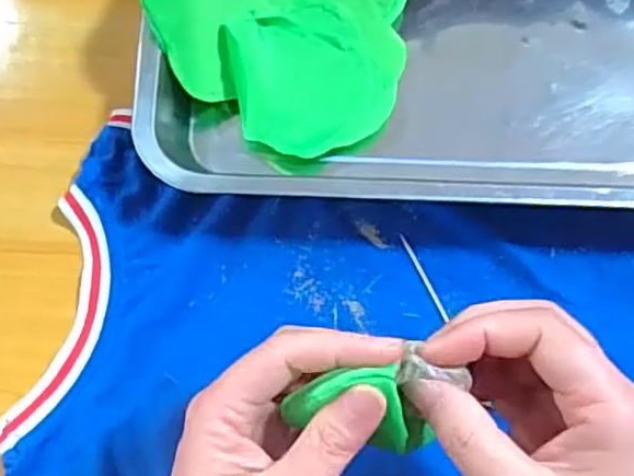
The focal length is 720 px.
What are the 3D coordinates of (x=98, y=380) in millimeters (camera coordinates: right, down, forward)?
(-113, 74, 362)

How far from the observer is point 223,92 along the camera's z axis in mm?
403

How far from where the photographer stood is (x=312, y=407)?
0.830ft

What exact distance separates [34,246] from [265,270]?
13.0 cm

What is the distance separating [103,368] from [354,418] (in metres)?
0.171

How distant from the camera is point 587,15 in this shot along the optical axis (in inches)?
17.97

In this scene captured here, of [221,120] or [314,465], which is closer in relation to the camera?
[314,465]

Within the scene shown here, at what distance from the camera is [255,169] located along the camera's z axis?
0.404 meters

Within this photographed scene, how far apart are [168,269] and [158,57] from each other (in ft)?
0.366

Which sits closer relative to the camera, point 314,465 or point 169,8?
point 314,465

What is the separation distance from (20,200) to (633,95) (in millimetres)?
356

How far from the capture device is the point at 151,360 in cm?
36.4

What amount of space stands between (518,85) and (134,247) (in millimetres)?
238

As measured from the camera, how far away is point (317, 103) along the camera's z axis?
1.331 feet

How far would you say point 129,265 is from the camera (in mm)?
382

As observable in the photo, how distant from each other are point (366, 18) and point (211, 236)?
0.158 metres

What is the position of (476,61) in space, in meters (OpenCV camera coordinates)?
(0.092, -0.102, 0.437)

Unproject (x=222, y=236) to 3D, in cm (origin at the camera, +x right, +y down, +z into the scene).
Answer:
(-5.2, 0.0, 39.2)

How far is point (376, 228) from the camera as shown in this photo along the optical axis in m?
0.397

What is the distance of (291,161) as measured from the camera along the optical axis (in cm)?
40.6
